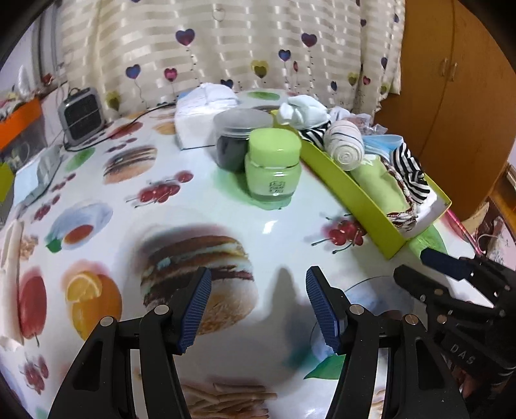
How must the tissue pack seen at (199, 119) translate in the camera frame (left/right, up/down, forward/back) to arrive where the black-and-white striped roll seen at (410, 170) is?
right by 258 millimetres, down by 74 millimetres and back by 52 millimetres
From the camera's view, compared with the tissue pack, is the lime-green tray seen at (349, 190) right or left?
right
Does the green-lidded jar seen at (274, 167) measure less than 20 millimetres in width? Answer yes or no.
no
